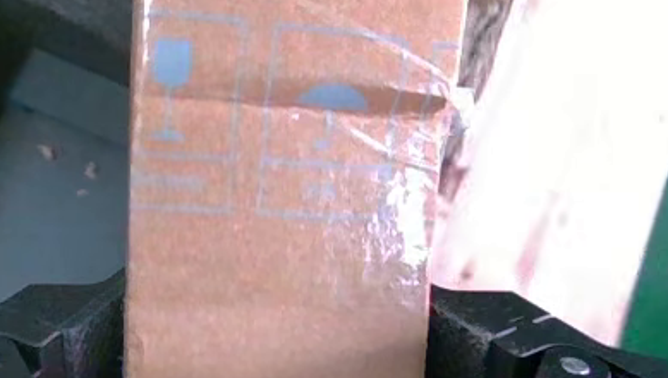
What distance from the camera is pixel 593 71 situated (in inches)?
22.25

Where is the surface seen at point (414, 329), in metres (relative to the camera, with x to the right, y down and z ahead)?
(0.013, 0.024, 0.129)

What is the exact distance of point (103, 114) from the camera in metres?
0.512

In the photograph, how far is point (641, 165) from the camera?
1.841 feet

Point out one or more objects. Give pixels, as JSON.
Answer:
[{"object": "box", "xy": [291, 237]}]

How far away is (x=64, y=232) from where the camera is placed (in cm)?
51.0

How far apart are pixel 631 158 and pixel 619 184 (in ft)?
0.069

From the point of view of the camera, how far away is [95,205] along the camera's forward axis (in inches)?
20.33

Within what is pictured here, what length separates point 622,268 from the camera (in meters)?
0.545

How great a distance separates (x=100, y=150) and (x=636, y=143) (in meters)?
0.378

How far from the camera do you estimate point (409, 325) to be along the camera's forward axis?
129 mm

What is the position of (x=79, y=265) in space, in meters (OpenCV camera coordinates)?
(-0.179, 0.054, 0.508)

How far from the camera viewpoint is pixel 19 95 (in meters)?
0.506
